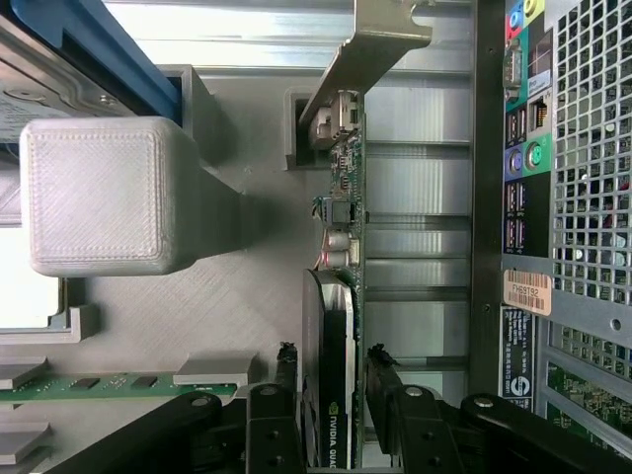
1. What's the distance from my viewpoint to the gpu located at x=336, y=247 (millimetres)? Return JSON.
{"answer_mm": 140}
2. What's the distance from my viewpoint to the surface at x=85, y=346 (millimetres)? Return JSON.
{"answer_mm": 204}
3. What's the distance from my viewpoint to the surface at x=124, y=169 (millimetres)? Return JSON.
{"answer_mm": 66}
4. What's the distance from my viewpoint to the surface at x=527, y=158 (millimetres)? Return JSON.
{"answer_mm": 177}
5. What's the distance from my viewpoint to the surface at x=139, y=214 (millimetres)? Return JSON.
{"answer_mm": 66}
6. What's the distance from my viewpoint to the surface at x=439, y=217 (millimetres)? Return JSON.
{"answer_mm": 216}
